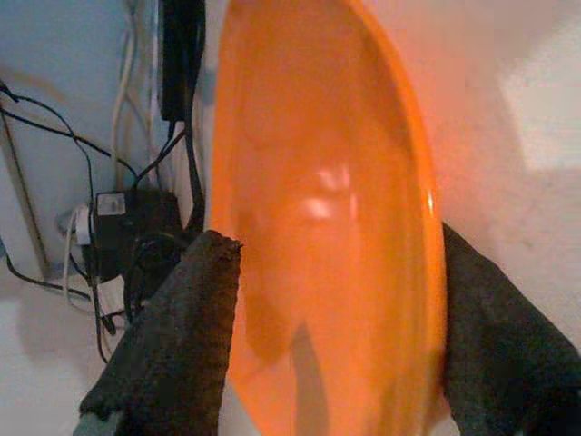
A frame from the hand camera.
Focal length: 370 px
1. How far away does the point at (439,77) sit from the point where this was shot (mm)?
The depth is 93 millimetres.
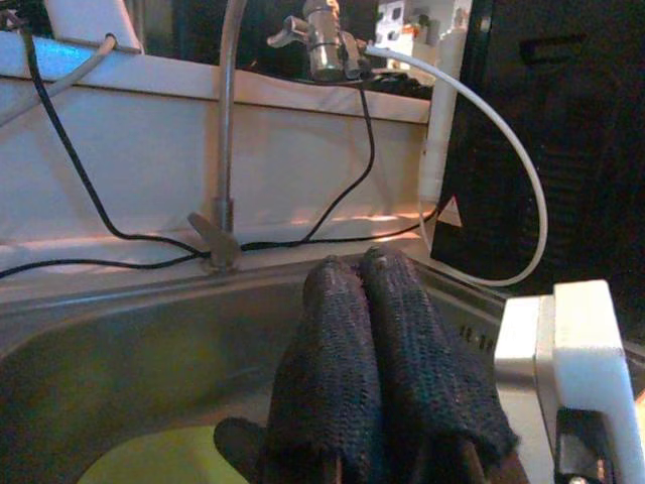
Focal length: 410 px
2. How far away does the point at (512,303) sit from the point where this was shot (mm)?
The depth is 128 millimetres.
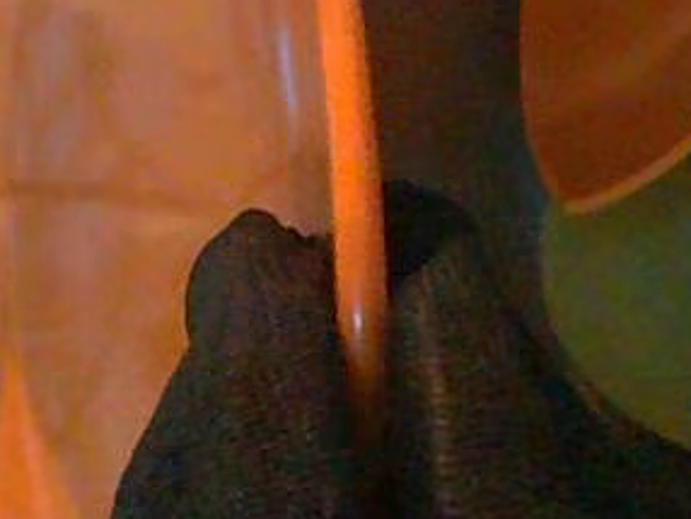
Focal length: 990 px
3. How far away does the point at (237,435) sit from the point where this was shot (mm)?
The depth is 66 millimetres.
